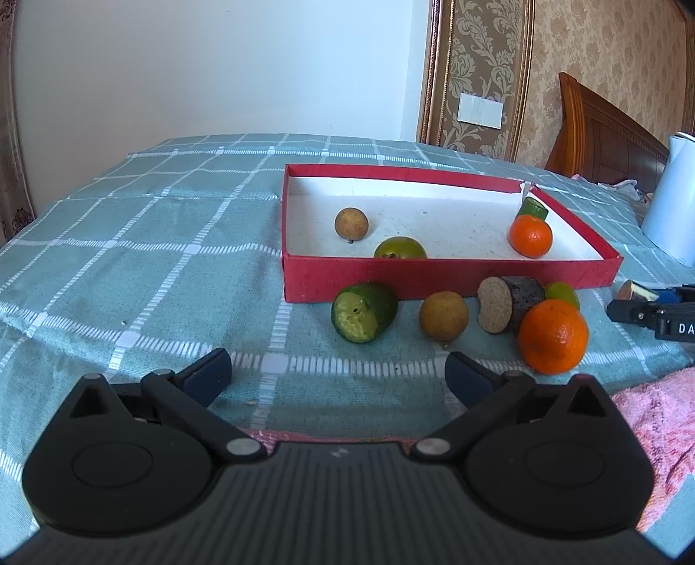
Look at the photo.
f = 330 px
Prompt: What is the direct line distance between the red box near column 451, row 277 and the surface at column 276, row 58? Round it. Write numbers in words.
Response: eighty centimetres

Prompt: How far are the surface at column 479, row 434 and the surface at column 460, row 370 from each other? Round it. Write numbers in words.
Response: six centimetres

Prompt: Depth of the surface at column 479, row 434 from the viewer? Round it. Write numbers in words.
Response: six centimetres

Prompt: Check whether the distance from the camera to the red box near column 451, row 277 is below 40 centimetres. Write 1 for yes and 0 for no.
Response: 1

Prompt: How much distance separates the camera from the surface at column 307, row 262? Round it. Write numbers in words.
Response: eighteen centimetres

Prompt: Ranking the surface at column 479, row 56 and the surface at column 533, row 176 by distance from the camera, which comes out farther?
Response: the surface at column 479, row 56

